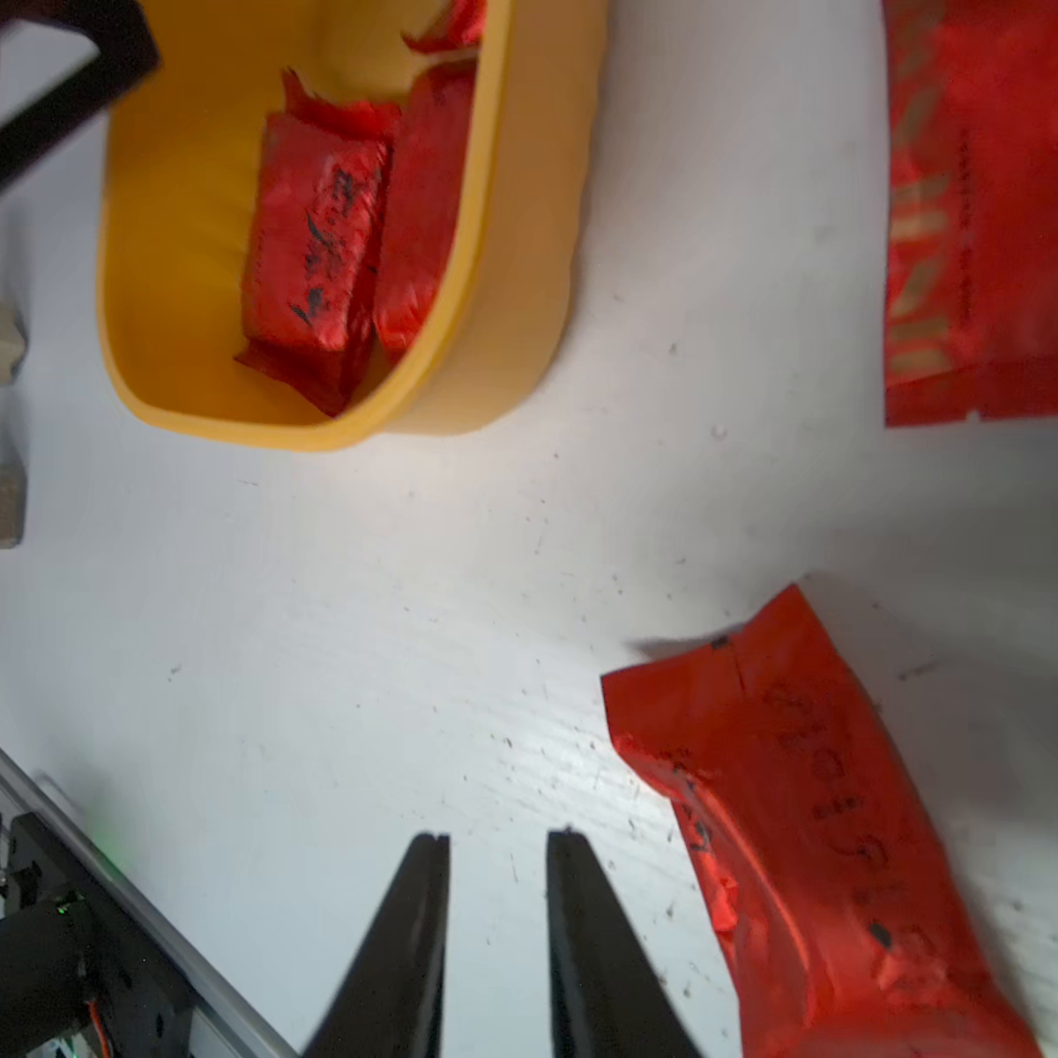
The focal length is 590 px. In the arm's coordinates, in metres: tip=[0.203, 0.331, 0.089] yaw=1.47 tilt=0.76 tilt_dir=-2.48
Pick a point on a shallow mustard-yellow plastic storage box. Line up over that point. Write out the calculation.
Shallow mustard-yellow plastic storage box: at (185, 134)
Going straight down, the gripper lands at: (624, 761)
Error right in the picture ≈ -0.145 m
Error up in the picture ≈ 0.182 m
Picture right, in the arm's axes = (cos(yaw), sin(yaw)) = (cos(1.47), sin(1.47)) = (0.101, 0.995)
Picture up, in the arm's axes = (-sin(yaw), cos(yaw)) = (-0.995, 0.101)
Move = error right × picture right + error up × picture up = -0.145 × (0.101, 0.995) + 0.182 × (-0.995, 0.101) = (-0.196, -0.126) m
Goal = tip + move = (0.203, 0.331) + (-0.196, -0.126) = (0.007, 0.205) m
Length of the move = √((-0.196)² + (-0.126)²) = 0.233 m
Lined up to begin with (within 0.02 m)? 0.233 ≥ 0.02, so no
